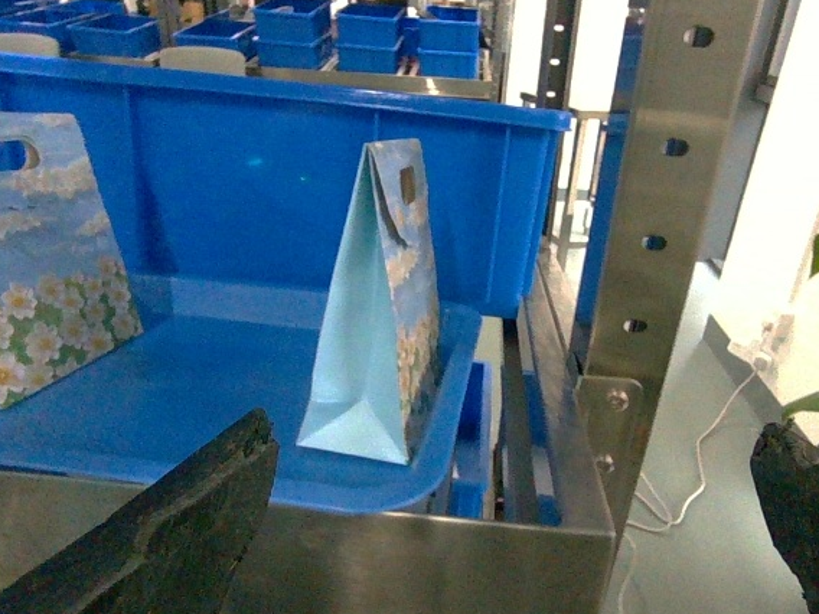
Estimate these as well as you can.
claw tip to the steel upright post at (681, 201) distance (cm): 22.4
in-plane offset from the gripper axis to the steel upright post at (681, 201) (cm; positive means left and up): (-9.7, -3.3)
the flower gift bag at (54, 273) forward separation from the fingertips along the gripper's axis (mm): 228
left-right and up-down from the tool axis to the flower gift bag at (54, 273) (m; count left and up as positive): (0.258, -0.092)
